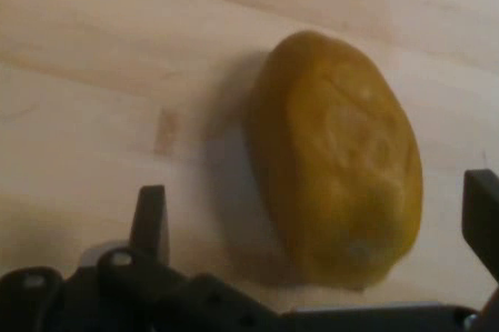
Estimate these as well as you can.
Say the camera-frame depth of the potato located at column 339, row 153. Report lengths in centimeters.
21.6 cm.

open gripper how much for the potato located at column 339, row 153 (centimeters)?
5.6 cm.

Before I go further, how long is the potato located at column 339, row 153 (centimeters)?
9.1 cm.

